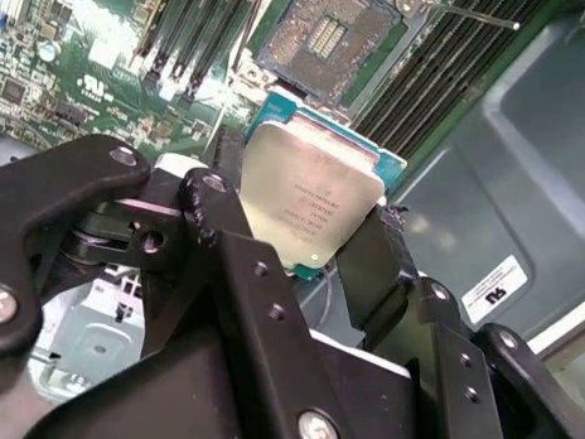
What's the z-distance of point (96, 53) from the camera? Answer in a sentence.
The camera depth at point (96, 53) is 25.7cm.
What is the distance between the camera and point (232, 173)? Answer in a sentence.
From where the picture was taken, point (232, 173) is about 12.2cm away.
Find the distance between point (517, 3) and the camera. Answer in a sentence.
Point (517, 3) sits 24.8cm from the camera.
